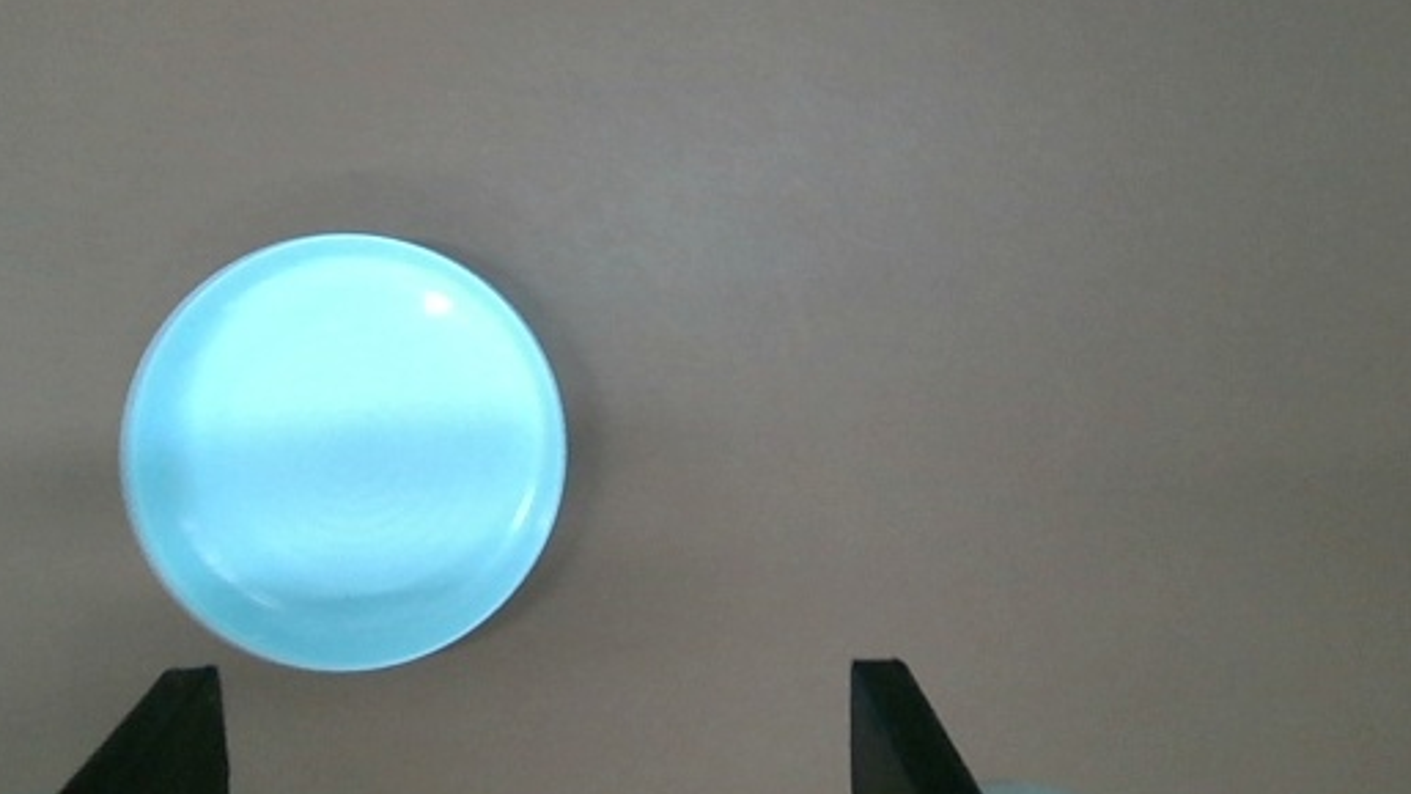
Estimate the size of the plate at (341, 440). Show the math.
Physical size ≈ 18.7 cm
Opposite edges: (122, 451), (564, 451)
Size in the image = 564 - 122 = 442 px
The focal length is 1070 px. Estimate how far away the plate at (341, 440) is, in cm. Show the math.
Depth = focal length · physical size / size in the image = 1070 · 18.7 / 442 = 45.3 cm
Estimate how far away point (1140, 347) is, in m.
0.487
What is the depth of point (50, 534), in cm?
45.8
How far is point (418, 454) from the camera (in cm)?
46.7
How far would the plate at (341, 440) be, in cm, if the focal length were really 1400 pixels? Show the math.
Depth = focal length · physical size / size in the image = 1400 · 18.7 / 442 = 59.2 cm
